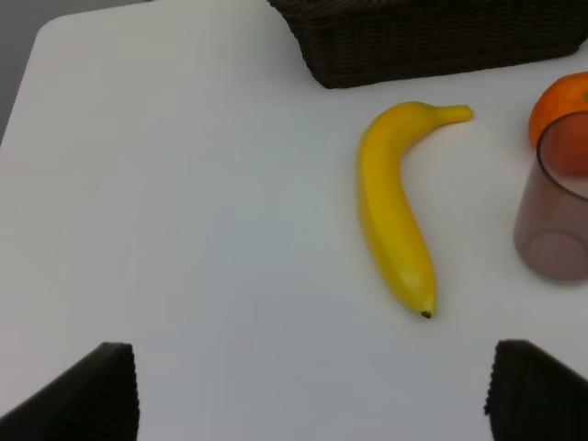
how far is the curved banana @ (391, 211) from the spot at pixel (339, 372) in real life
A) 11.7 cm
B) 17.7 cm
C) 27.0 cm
A
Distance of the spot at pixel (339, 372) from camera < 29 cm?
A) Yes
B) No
B
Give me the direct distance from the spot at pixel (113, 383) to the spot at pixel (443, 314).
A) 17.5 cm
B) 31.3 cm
B
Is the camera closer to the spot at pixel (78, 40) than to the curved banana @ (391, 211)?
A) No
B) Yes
A
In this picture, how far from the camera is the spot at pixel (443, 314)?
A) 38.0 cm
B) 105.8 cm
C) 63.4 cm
A
